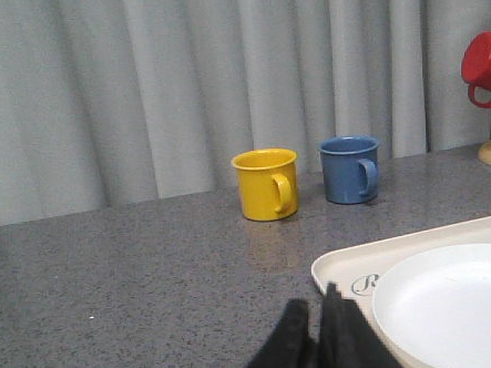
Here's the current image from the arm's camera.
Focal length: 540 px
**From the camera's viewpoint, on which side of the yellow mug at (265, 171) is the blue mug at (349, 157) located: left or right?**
Right

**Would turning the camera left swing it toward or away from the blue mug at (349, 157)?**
Away from

